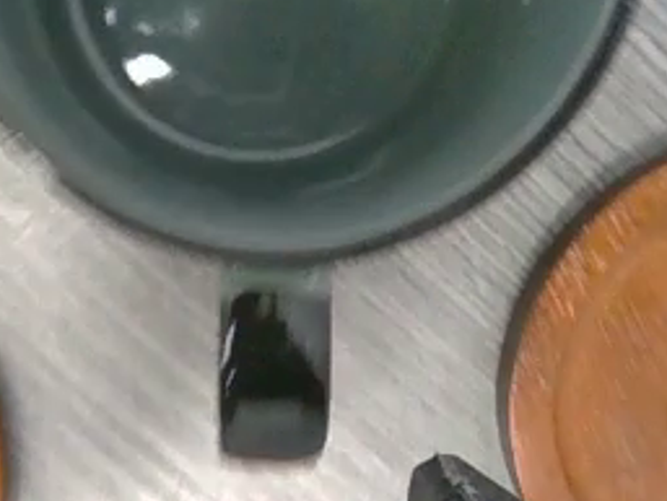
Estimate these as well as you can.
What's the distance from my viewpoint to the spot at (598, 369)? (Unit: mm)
About 239 mm
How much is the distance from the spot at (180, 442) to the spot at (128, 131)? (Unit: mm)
About 68 mm
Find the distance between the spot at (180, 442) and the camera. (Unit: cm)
About 24.1 cm
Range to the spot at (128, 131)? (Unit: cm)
About 22.4 cm
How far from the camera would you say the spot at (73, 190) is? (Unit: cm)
About 22.4 cm
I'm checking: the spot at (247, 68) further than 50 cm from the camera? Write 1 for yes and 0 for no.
0
